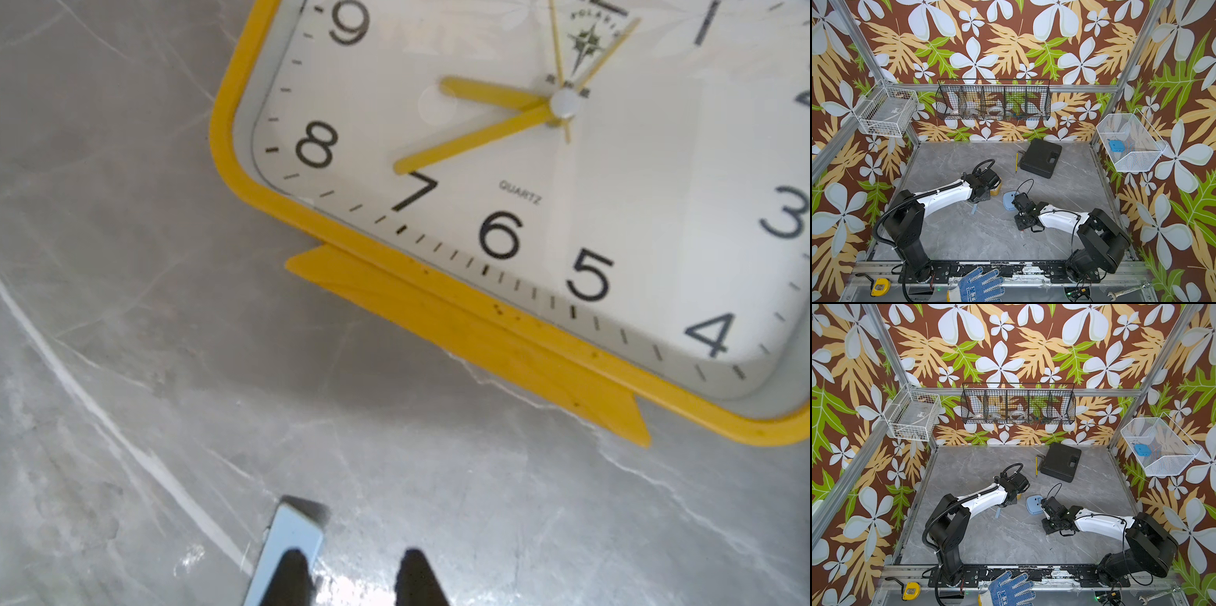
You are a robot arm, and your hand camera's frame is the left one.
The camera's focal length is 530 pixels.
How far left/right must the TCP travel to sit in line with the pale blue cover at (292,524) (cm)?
1.7 cm to the left.
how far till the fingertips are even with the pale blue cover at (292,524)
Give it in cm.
5.1 cm.
